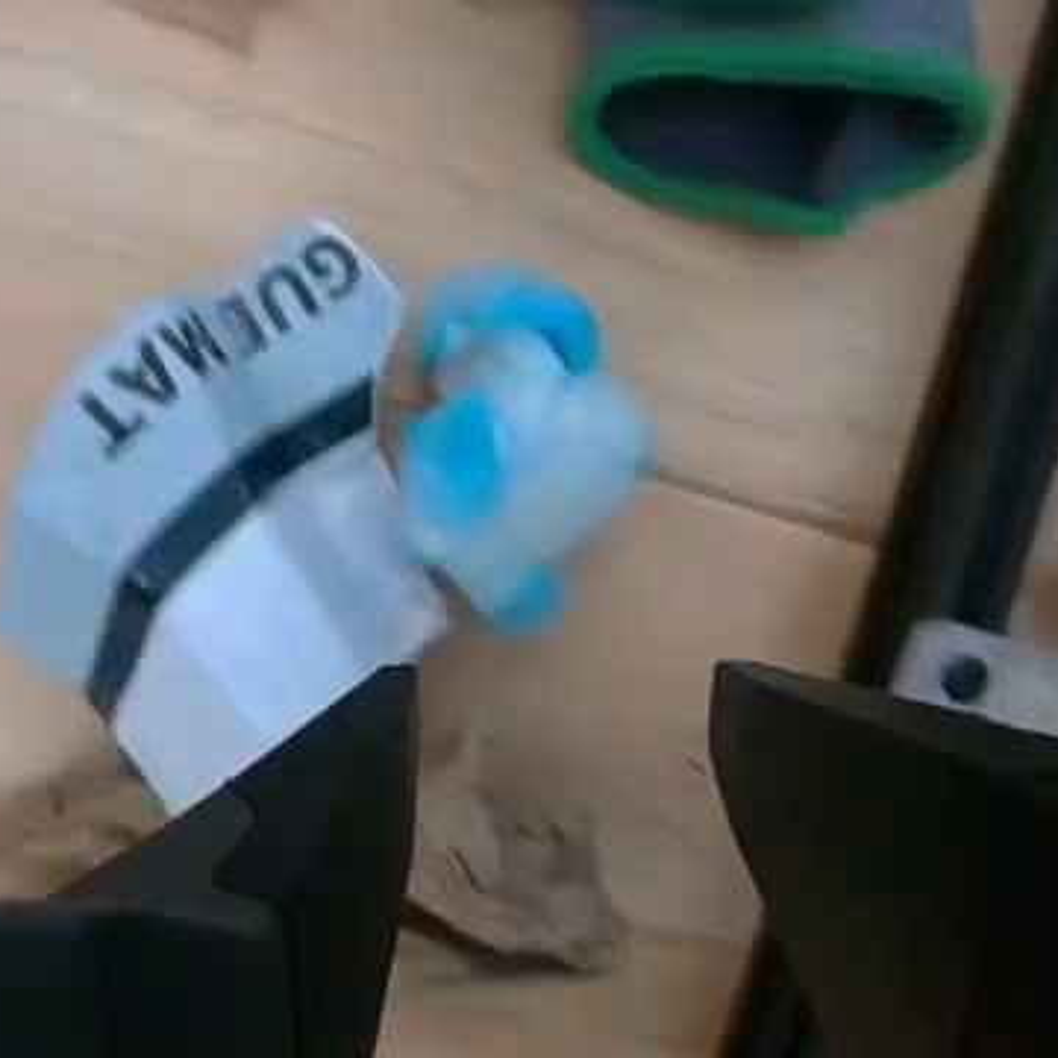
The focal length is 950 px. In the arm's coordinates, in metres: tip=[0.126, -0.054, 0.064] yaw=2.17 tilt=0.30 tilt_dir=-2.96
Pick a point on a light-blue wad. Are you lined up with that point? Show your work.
Light-blue wad: at (515, 454)
Where the gripper would land: (490, 606)
Error right in the image ≈ 0.003 m
Error up in the image ≈ 0.028 m
Image right, in the arm's axes = (cos(yaw), sin(yaw)) = (cos(2.17), sin(2.17)) = (-0.564, 0.826)
Image up, in the arm's axes = (-sin(yaw), cos(yaw)) = (-0.826, -0.564)
Move = error right × image right + error up × image up = 0.003 × (-0.564, 0.826) + 0.028 × (-0.826, -0.564) = (-0.025, -0.013) m
Target = tip + move = (0.126, -0.054) + (-0.025, -0.013) = (0.101, -0.067) m
Length of the move = √((-0.025)² + (-0.013)²) = 0.028 m
Lined up (within 0.02 m)? 0.028 ≥ 0.02, so no
